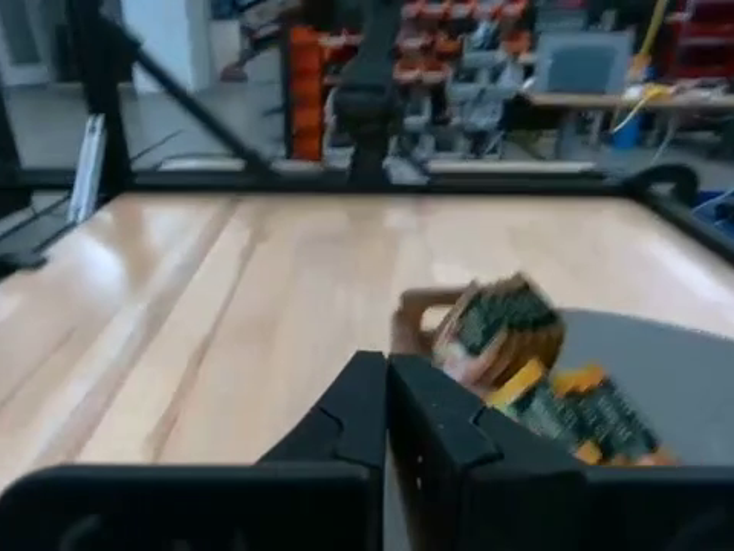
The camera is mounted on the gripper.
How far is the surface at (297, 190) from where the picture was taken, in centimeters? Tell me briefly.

In camera coordinates, the surface at (297, 190) has a depth of 69.9 centimeters.

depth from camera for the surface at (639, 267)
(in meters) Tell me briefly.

The surface at (639, 267) is at a depth of 0.514 meters.

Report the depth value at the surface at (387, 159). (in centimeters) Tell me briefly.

The distance from the camera to the surface at (387, 159) is 70.7 centimeters.

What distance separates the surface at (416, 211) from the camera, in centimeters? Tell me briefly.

The camera sees the surface at (416, 211) at a depth of 64.5 centimeters.

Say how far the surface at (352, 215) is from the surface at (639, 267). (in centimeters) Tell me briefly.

The estimated distance from the surface at (639, 267) to the surface at (352, 215) is 32.0 centimeters.

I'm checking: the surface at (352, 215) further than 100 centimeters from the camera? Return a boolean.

false

